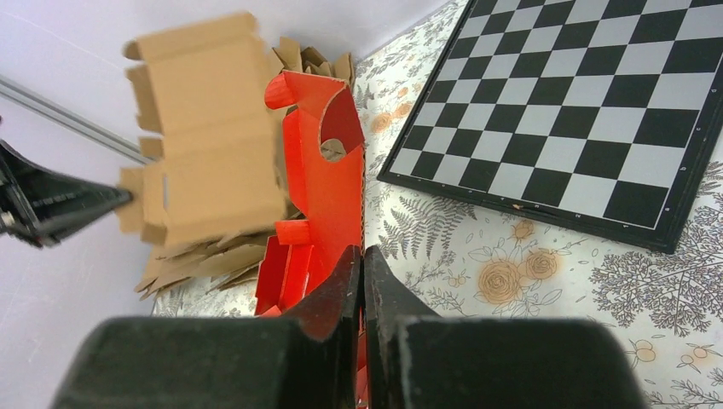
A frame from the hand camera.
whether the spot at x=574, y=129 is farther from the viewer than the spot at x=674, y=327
Yep
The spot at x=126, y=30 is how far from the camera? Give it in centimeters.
66.2
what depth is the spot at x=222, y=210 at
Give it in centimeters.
37.5
